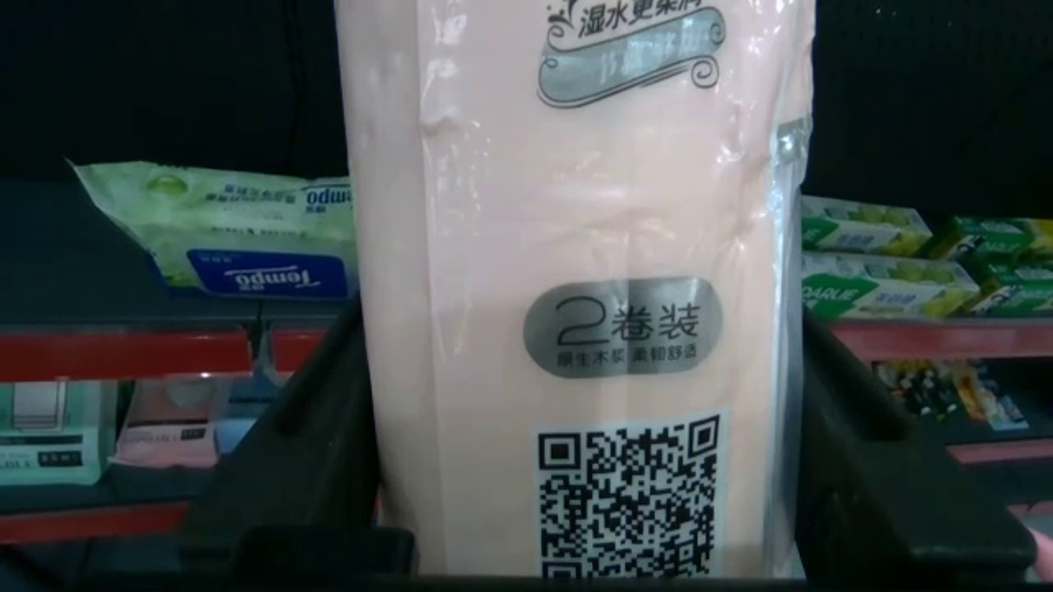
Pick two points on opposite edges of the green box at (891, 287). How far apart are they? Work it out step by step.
True size ≈ 6.0 cm
Edge pixels: (891, 259), (891, 318)
Apparent size = 318 - 259 = 59 px
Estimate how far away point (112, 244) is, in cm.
41.3
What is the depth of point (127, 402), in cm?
70.1
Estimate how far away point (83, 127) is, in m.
0.494
